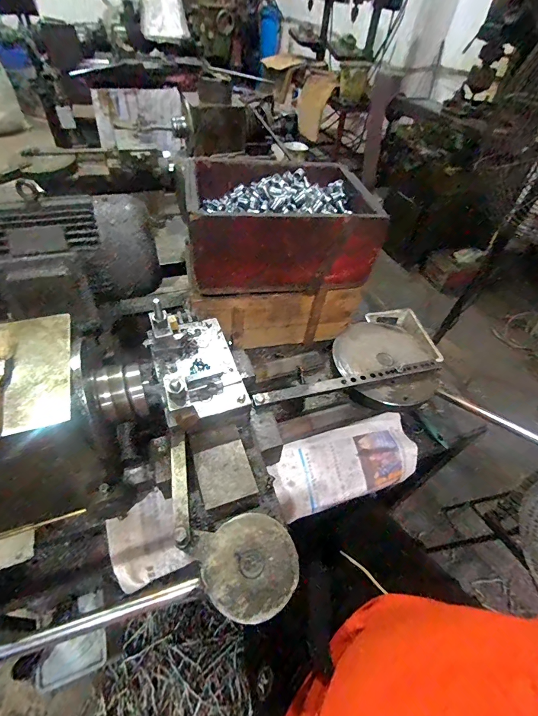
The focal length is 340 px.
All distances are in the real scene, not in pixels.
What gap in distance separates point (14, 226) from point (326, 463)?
0.661 meters

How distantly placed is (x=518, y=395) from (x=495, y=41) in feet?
5.960

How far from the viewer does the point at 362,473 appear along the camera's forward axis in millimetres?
602

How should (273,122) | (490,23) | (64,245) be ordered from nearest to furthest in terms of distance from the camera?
1. (64,245)
2. (273,122)
3. (490,23)

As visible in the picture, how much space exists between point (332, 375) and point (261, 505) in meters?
0.271

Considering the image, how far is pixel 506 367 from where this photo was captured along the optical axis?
197.7 cm

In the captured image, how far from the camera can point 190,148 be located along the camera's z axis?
1164 millimetres

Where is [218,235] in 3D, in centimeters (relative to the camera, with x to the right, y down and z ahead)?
(-8.7, -21.0, 57.9)

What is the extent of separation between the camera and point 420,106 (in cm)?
216.8

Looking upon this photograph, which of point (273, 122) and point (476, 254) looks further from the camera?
point (476, 254)

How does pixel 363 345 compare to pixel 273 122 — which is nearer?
pixel 363 345

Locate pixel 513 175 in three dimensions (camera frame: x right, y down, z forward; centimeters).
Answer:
(149.6, -111.8, 206.2)

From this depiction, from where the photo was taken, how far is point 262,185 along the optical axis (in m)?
0.654

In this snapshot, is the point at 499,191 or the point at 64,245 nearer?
the point at 64,245

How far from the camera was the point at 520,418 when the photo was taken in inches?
66.67

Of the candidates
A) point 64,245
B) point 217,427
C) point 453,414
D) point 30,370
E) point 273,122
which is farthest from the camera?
point 273,122

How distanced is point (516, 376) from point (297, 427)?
197.8cm

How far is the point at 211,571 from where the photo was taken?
0.356 metres

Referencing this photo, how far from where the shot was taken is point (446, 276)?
8.122 ft

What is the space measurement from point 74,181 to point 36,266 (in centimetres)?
78.1

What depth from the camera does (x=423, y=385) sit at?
58.2 cm

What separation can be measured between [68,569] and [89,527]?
6.3 centimetres

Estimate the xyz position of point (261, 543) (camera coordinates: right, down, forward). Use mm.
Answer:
(-8, 206, 375)
